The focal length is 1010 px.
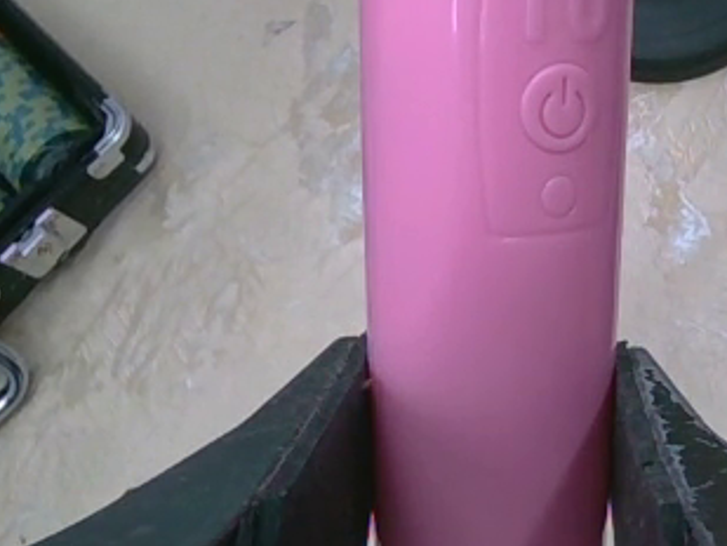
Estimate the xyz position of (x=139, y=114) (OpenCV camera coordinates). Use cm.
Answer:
(-9.7, -7.1, 46.9)

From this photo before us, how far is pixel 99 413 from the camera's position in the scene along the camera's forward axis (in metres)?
0.433

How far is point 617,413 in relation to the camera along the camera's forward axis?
11.8 cm

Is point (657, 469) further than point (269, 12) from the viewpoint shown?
No

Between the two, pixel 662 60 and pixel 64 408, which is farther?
pixel 64 408

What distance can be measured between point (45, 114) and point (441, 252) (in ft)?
1.130

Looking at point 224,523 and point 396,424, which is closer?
point 224,523

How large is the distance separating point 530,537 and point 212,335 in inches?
12.30

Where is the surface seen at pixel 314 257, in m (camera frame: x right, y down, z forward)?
(-0.018, -0.007, 0.423)

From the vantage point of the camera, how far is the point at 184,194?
450mm

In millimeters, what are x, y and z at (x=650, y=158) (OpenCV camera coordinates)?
(114, -45, 388)

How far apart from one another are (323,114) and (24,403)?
169 mm

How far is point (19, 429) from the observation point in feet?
1.453

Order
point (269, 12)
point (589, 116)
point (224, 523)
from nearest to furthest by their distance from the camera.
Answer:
point (224, 523), point (589, 116), point (269, 12)

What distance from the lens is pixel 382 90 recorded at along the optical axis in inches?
4.60

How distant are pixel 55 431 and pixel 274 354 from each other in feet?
0.310

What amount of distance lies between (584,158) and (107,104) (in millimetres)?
346

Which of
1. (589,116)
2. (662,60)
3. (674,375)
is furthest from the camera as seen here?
(662,60)

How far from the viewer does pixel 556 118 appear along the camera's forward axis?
0.111 meters

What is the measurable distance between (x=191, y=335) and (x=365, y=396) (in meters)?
0.310

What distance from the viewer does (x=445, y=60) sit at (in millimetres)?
110

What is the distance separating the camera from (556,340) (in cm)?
11.8

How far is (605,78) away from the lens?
0.368ft
